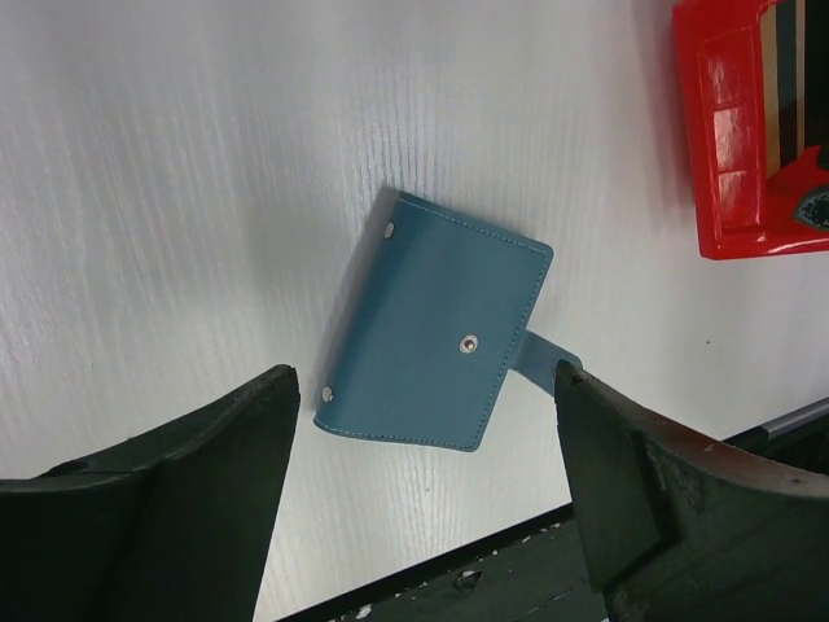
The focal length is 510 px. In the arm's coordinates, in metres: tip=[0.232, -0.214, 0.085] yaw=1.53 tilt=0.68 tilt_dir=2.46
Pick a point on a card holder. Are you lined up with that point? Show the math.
Card holder: pixel (435, 337)
Spot straight below the gripper: (359, 314)
Error right in the image ~ 0.032 m
Error up in the image ~ -0.014 m
Image right, in the arm's axes = (cos(yaw), sin(yaw)) = (cos(1.53), sin(1.53)) = (0.041, 0.999)
Image up, in the arm's axes = (-sin(yaw), cos(yaw)) = (-0.999, 0.041)
Move = error right * image right + error up * image up = 0.032 * (0.041, 0.999) + (-0.014) * (-0.999, 0.041) = (0.015, 0.031) m
New position = tip + move = (0.232, -0.214) + (0.015, 0.031) = (0.247, -0.183) m
Length of the move = sqrt(0.015**2 + 0.031**2) = 0.034 m
Lined up (within 0.02 m)? 0.034 >= 0.02, so no
